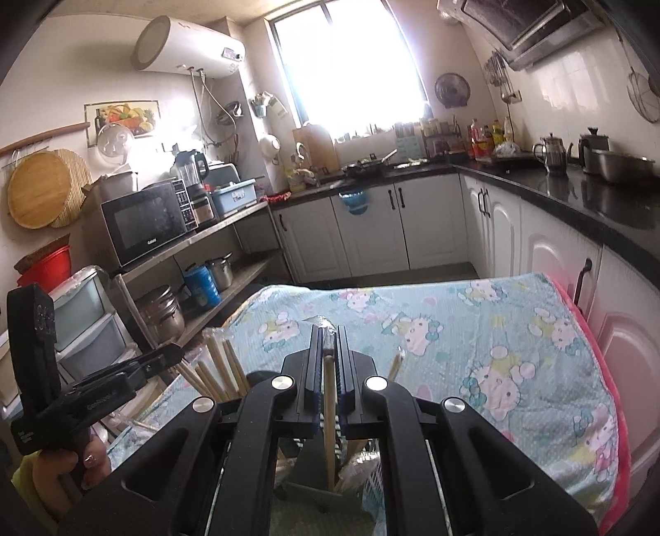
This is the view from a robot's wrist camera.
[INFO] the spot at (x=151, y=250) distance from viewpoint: 85 cm
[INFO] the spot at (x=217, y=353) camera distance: 20 cm
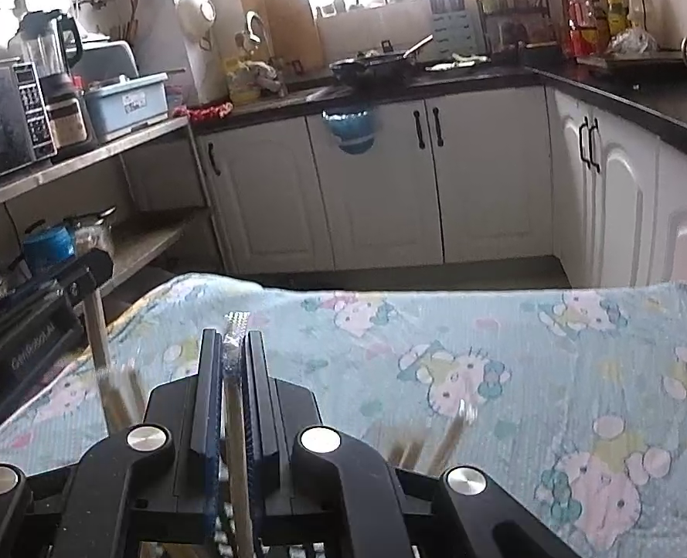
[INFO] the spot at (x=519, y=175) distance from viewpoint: 150 cm
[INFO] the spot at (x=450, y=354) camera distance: 48 cm
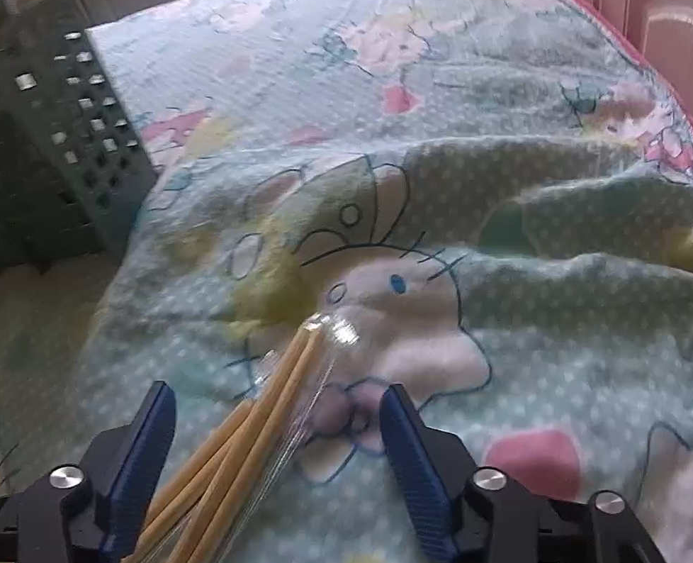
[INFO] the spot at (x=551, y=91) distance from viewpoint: 21 cm
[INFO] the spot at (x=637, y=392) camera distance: 11 cm
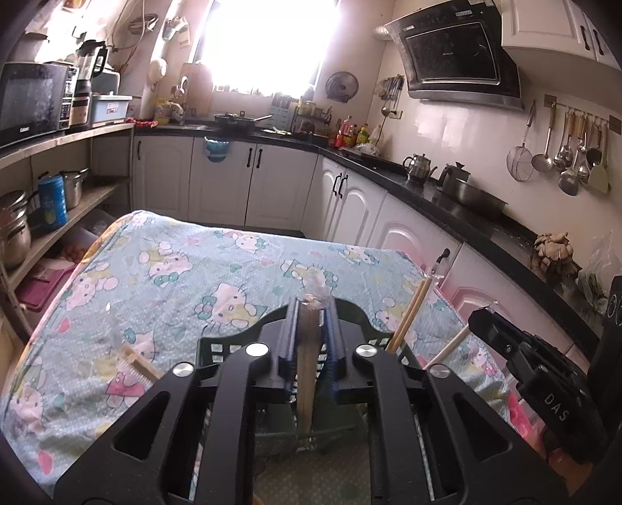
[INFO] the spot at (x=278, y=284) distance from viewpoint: 42 cm
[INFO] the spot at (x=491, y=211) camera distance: 75 cm
